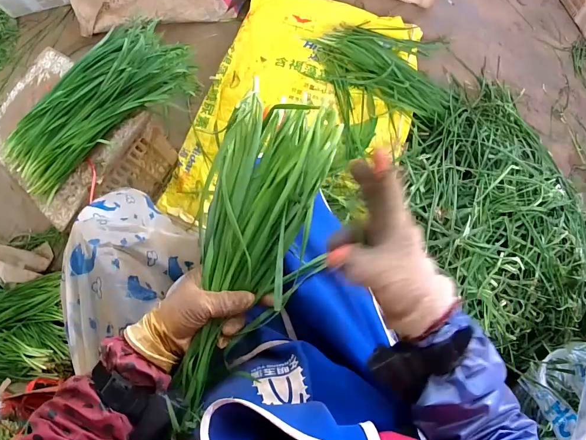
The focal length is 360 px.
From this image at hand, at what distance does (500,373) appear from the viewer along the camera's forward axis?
11.34 inches

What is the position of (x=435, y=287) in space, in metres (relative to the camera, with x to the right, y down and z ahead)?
(0.125, 0.058, 0.295)

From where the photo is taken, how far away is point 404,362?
12.11 inches

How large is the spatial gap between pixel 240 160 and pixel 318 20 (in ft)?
2.77

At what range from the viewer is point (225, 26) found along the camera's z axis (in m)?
1.03

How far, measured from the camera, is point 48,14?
1027 millimetres

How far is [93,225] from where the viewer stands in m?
0.44

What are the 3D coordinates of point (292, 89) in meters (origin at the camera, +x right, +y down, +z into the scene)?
(0.006, -0.359, 0.961)

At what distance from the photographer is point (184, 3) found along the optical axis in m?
0.98

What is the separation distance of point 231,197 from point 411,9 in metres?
1.10

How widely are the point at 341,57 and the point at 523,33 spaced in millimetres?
832

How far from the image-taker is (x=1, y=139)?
2.123ft

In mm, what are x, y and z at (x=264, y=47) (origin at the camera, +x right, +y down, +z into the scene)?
(-70, -507, 984)

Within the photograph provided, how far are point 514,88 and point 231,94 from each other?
3.112 ft

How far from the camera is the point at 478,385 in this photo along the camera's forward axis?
273 millimetres

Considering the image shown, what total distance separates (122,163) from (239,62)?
0.49 metres

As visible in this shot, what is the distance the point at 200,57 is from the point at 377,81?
1.811 ft

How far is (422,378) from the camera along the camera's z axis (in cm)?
30.8
